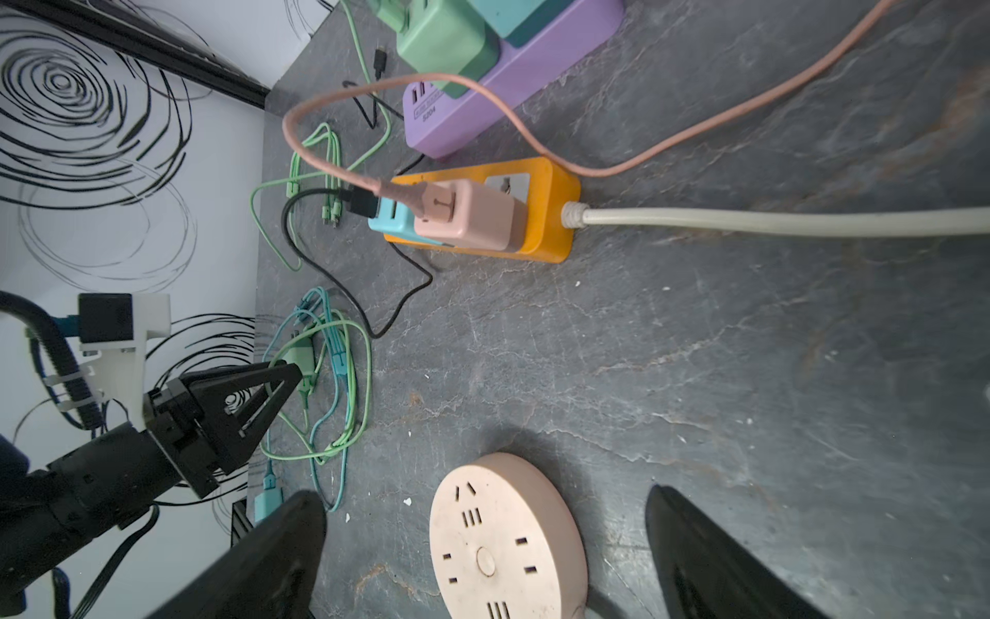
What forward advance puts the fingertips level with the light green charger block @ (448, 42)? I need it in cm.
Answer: Approx. 16.8 centimetres
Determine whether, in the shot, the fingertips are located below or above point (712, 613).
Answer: Above
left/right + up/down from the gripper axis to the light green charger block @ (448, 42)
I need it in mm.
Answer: 16 millimetres left, then 123 millimetres up
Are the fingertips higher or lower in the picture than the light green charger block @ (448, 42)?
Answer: Lower
